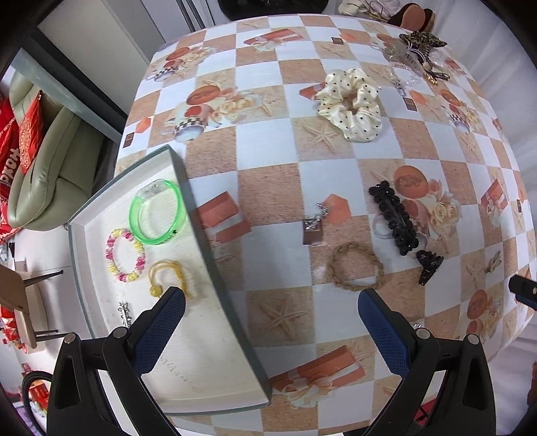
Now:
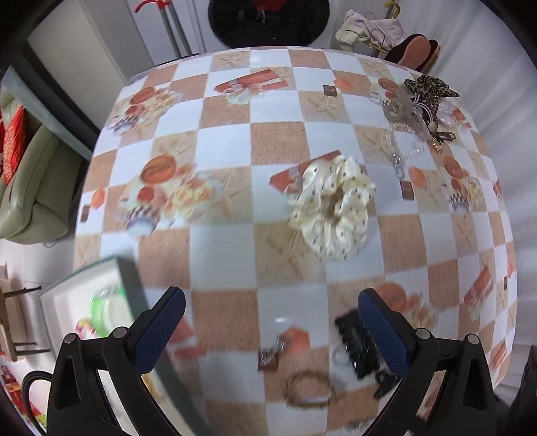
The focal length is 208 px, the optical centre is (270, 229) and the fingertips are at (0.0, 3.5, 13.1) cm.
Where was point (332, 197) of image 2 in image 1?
[350, 97]
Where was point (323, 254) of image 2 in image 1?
[349, 132]
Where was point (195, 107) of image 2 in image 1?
[229, 55]
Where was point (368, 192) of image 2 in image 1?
[375, 89]
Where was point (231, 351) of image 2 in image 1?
[276, 221]
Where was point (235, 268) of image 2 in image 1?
[278, 149]
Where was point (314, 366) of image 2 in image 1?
[357, 237]
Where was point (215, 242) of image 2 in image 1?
[259, 133]
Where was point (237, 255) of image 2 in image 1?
[278, 139]
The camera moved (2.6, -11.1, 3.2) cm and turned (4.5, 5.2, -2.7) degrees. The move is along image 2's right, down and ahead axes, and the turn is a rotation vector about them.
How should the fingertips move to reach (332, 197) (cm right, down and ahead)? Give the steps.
In image 1: (350, 97)
Lens distortion: too large to triangulate
Estimated depth ~ 17.8 cm
Right of the camera ~ 5.5 cm
Down from the camera ~ -2.8 cm
From the fingertips = (right, down, depth) - fingertips = (5.5, -2.8, 17.8) - (0.0, 3.5, 13.1) = (5.5, -6.3, 4.7) cm
If I closed now, would that point be between the fingertips? no
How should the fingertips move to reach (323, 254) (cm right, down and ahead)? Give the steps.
In image 1: (349, 132)
Lens distortion: too large to triangulate
Estimated depth ~ 18.8 cm
Right of the camera = (x - centre x) * depth / focal length = (323 - 270) * 18.8 / 208 = 4.8 cm
Down from the camera = (y - centre y) * depth / focal length = (254 - 229) * 18.8 / 208 = 2.3 cm
From the fingertips = (right, down, depth) - fingertips = (4.8, 2.3, 18.8) - (0.0, 3.5, 13.1) = (4.8, -1.2, 5.7) cm
If I closed now, would that point be between the fingertips? no
